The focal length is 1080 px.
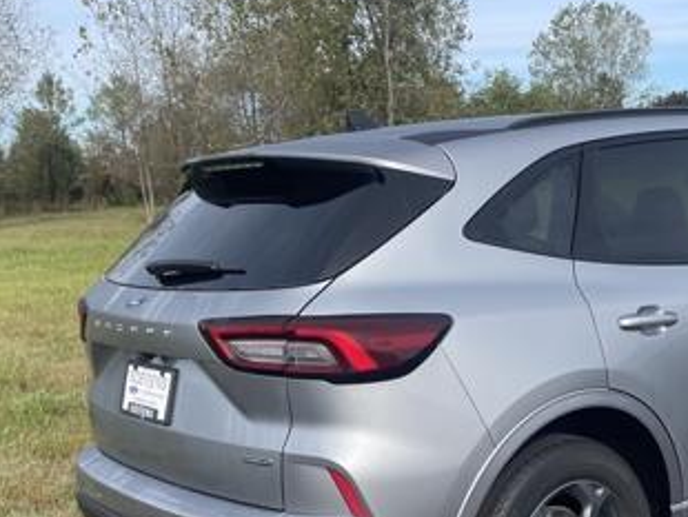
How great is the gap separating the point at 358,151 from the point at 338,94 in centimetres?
2759

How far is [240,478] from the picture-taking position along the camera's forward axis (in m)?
2.88

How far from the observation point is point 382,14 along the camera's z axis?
30.9m

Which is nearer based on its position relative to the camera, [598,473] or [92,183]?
[598,473]

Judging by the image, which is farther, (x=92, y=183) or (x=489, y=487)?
(x=92, y=183)

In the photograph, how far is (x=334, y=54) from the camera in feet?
99.4

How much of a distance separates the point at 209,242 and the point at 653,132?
1542 mm

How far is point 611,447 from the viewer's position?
10.7 ft

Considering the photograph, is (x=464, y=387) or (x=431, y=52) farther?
(x=431, y=52)

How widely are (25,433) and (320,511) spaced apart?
454 cm

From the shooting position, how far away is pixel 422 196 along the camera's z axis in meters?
3.03

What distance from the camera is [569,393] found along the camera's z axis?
2.97 meters

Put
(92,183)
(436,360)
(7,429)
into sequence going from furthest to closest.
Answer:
(92,183)
(7,429)
(436,360)

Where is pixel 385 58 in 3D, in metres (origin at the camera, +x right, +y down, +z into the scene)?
(1.19, -5.57, 30.95)

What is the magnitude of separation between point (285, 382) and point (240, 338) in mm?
175

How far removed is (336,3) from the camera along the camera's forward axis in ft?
99.1

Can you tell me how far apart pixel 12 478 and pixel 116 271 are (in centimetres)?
246

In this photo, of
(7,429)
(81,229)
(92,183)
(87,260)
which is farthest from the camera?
(92,183)

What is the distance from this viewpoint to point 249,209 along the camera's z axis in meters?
3.30

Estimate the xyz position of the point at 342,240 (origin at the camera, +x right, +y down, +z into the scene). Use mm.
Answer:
(-1, -46, 2940)

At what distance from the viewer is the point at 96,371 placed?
11.8 ft

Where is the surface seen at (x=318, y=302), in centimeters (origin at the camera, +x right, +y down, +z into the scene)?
(-6, 11, 278)

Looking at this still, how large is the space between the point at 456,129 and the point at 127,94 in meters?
32.2
